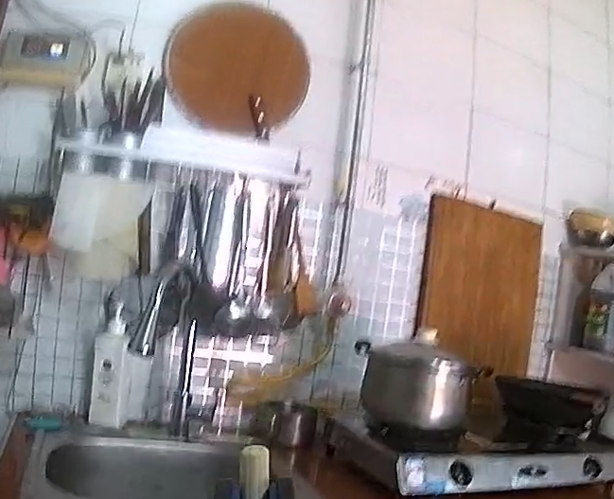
- Camera-to-pixel x=452, y=228 range?
a) 5.4 feet b) 1.7 feet c) 3.0 feet
- a) 5.4 feet
- At what distance from the camera does pixel x=112, y=417 appear?
a) 4.0 feet b) 2.7 feet
- a) 4.0 feet
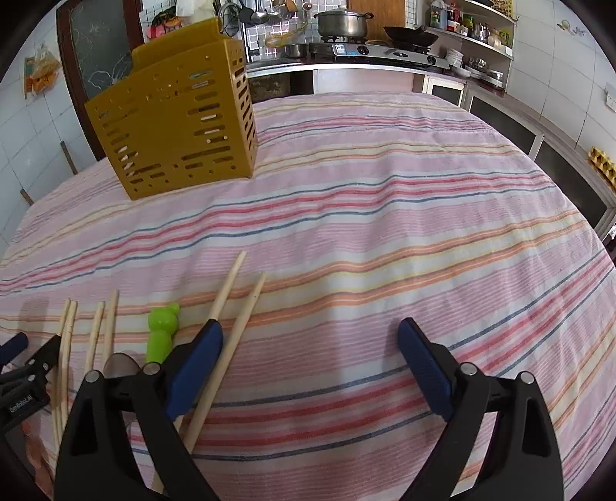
- Camera-to-pixel x=141, y=194 range?
a) 1.2 feet b) 0.7 feet c) 2.1 feet
- b) 0.7 feet
- At what distance from the camera does pixel x=372, y=395 appear?
a) 0.3 feet b) 0.1 feet
- a) 0.3 feet
